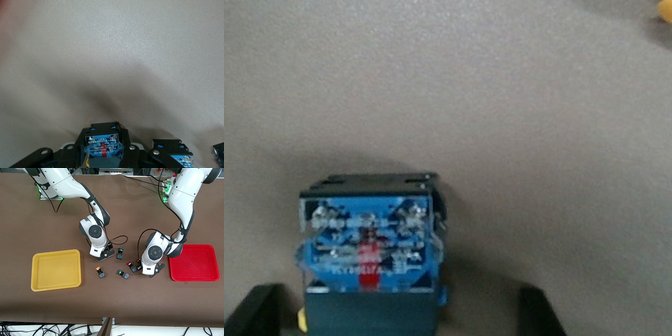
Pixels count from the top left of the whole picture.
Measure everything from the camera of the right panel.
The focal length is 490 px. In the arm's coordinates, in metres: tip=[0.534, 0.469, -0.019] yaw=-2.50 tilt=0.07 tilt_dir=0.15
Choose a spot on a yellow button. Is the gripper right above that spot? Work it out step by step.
Yellow button: pixel (370, 265)
Going straight down, the gripper lands at: (401, 306)
Offset right in the picture ≈ -0.001 m
Offset up in the picture ≈ 0.032 m
Picture right, in the arm's axes = (cos(yaw), sin(yaw)) = (cos(-2.50), sin(-2.50)) = (-0.801, -0.598)
Picture up, in the arm's axes = (-sin(yaw), cos(yaw)) = (0.598, -0.801)
Move = offset right × picture right + offset up × picture up = -0.001 × (-0.801, -0.598) + 0.032 × (0.598, -0.801) = (0.020, -0.025) m
Target = tip + move = (0.534, 0.469) + (0.020, -0.025) = (0.554, 0.444) m
Distance to move = √(0.020² + (-0.025)²) = 0.032 m
Lined up (within 0.02 m)? 0.032 ≥ 0.02, so no
